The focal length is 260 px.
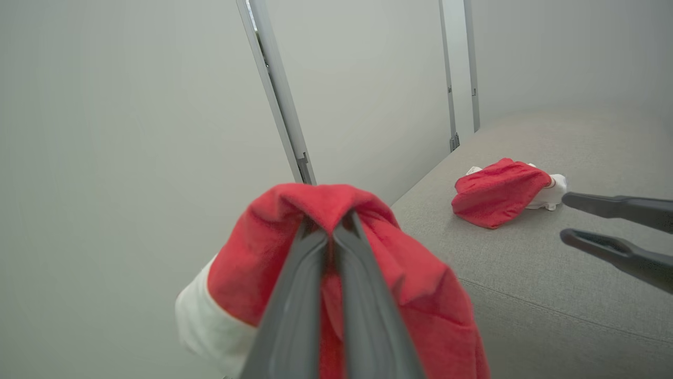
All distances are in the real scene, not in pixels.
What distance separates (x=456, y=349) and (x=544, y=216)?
1.509 feet

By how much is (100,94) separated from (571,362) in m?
0.818

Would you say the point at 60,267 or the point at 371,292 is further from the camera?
the point at 60,267

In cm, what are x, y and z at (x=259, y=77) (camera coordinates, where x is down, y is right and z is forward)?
(-26.2, -19.6, 64.7)

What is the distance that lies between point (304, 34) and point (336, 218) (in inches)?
30.85

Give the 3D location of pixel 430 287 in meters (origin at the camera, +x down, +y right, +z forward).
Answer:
(0.038, 0.033, 0.090)

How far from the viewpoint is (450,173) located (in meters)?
0.701

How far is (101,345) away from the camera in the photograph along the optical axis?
0.453 metres

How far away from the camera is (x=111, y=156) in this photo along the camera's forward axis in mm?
451

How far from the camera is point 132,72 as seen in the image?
1.521ft

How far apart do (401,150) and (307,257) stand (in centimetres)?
114.3

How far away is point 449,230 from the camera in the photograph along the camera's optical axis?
1.598 ft

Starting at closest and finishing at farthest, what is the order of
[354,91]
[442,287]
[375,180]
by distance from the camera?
[442,287] → [354,91] → [375,180]

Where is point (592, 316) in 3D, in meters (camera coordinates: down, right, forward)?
(0.168, 0.315, 0.296)

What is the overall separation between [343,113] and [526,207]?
604 millimetres

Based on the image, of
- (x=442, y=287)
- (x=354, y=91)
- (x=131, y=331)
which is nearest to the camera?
(x=442, y=287)

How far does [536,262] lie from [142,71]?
0.750 metres

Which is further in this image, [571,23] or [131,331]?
[571,23]

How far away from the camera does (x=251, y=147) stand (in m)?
0.648

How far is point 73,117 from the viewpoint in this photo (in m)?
0.410

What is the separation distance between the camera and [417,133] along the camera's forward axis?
126.0 centimetres

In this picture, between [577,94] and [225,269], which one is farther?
[577,94]

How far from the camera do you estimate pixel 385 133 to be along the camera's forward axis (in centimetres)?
106.1
